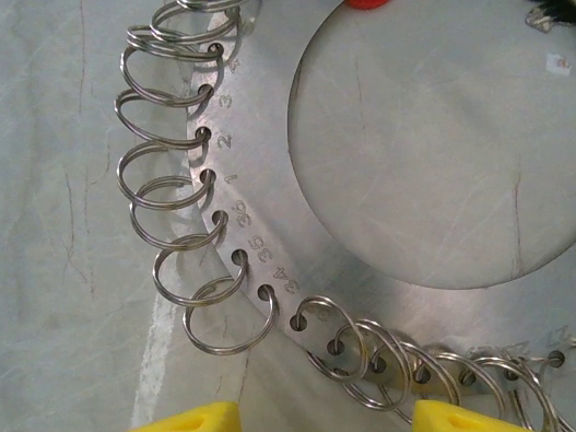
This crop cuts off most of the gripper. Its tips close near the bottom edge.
**sideways offset the silver plate at (529, 313) vs gripper
Give it in cm.**
right 5.3 cm

**How far ahead along the tool axis is the silver plate at (529, 313) from the TCP (cm)?**
2.6 cm

